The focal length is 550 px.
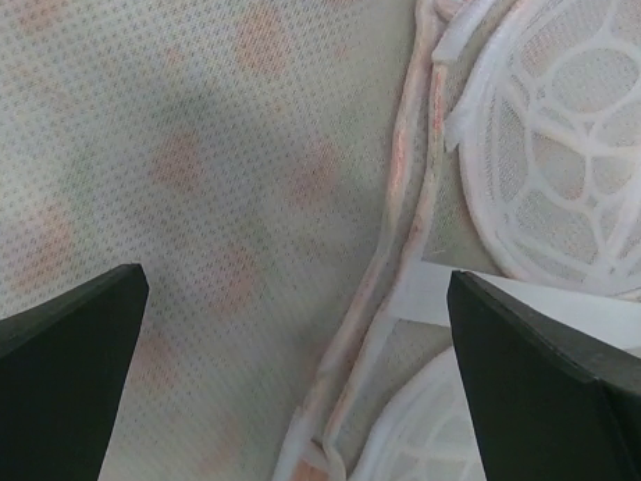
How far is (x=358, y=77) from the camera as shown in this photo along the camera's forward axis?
20.1 cm

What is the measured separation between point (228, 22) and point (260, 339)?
0.390 ft

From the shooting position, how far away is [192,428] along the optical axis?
21.7cm

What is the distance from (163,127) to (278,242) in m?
0.060

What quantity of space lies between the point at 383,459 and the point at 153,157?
16.8 centimetres

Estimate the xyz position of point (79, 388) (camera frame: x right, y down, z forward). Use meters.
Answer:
(-0.049, 0.030, 0.112)

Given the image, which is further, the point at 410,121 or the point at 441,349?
the point at 441,349

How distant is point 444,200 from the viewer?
0.227m

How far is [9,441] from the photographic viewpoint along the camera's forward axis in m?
0.087

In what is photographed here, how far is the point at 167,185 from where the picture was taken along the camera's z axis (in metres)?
0.190

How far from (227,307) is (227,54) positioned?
93 mm

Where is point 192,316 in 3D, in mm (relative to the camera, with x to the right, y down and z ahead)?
(-48, 28, 205)

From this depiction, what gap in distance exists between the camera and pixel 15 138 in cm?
17.1

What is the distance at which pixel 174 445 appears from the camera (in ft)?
0.711

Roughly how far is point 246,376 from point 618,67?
0.208 meters

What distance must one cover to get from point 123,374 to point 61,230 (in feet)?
0.232

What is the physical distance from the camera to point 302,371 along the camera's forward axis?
22.6 centimetres

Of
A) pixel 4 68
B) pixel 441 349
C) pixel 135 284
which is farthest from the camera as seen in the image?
pixel 441 349

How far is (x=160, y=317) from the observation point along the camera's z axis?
20.1 centimetres

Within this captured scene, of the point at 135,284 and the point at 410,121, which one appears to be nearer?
the point at 135,284

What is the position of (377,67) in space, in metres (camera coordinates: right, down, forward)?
(0.021, -0.065, 0.202)

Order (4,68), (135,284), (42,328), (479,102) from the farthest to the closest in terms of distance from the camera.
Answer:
(479,102), (4,68), (135,284), (42,328)
